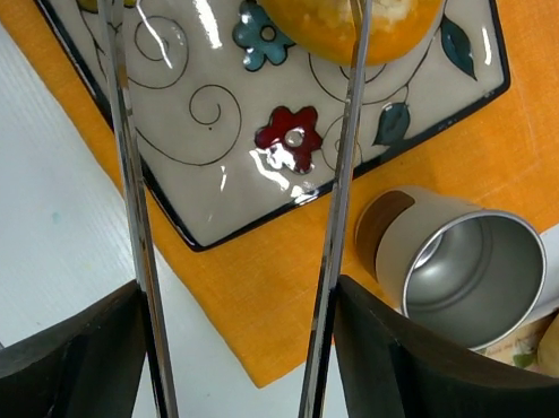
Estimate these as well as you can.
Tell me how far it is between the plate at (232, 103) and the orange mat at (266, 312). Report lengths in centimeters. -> 13.4
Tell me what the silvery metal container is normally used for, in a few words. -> holding drinks
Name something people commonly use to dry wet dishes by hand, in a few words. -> a tea towel
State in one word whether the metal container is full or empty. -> empty
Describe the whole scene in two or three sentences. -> A two-fingered gripper reaches over a pale tabletop with an orange cloth on it. On the cloth are a dark-rimmed plate decorated with flowers and swirls, holding a rounded orange-yellow item, and a silvery metal cup lying at an angle. Part of another yellowish object shows at the right edge.
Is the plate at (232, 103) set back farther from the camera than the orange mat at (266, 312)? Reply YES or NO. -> NO
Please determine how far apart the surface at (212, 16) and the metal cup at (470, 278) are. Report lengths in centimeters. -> 20.7
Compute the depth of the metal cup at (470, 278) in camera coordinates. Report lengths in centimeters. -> 27.0
